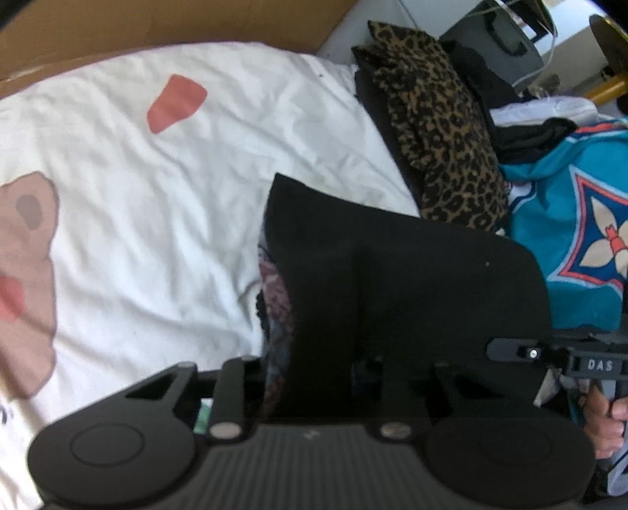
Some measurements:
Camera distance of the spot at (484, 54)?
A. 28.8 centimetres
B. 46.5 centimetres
B.
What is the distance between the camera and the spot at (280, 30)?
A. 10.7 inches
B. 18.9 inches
A.
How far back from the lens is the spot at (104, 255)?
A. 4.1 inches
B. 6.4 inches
B.
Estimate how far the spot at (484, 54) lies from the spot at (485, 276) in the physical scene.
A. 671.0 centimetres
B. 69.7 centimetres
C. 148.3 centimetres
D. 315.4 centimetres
B.
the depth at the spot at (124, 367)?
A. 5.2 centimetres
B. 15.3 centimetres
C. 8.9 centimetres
B.
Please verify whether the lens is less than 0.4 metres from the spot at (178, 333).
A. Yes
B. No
A.
